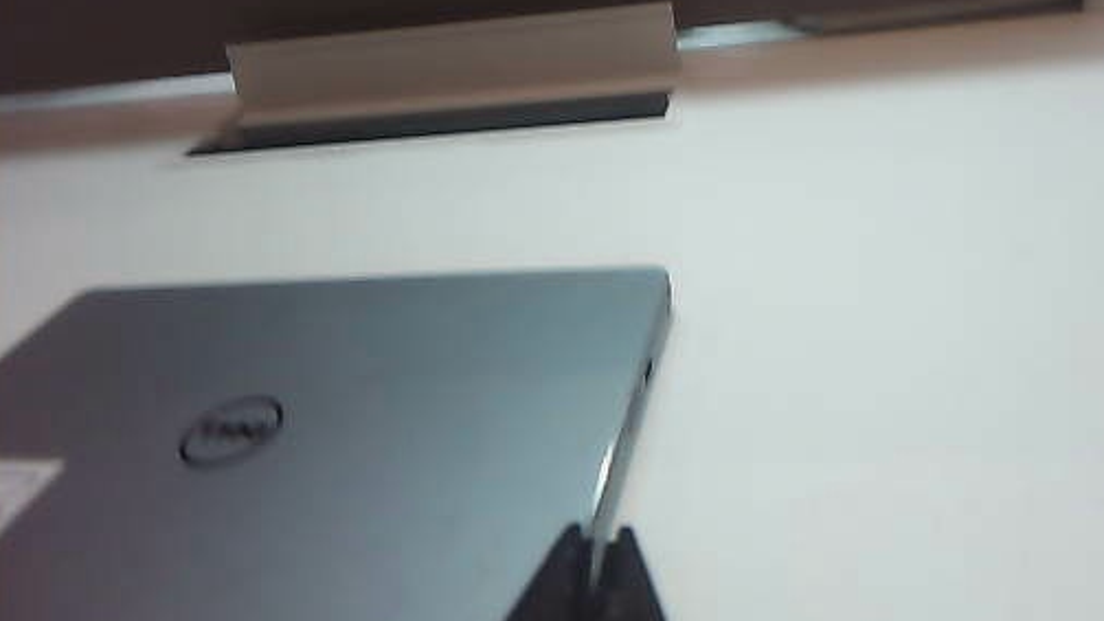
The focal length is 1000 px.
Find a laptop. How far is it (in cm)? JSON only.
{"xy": [310, 503], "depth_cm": 36.5}
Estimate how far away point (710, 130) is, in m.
0.674
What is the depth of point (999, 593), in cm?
31.5
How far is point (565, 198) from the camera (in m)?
0.611
